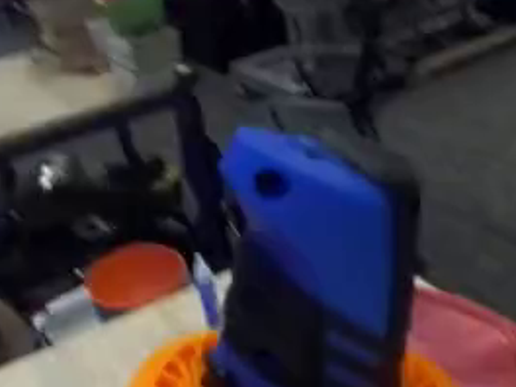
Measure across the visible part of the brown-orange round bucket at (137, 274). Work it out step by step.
True size ≈ 14.5 cm
Opposite edges: (90, 295), (179, 254)
Apparent size = √((179 − 90)² + (295 − 254)²) = 98 px
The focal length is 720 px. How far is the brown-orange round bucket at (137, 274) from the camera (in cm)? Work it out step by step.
Depth = focal length × true size ÷ apparent size = 720 × 14.5 ÷ 98 = 106.5 cm
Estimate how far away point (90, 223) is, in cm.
258.5
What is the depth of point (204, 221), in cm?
238.2
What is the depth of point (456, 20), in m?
4.309
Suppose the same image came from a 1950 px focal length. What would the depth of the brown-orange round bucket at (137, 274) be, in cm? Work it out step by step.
Depth = focal length × true size ÷ apparent size = 1950 × 14.5 ÷ 98 = 288.5 cm
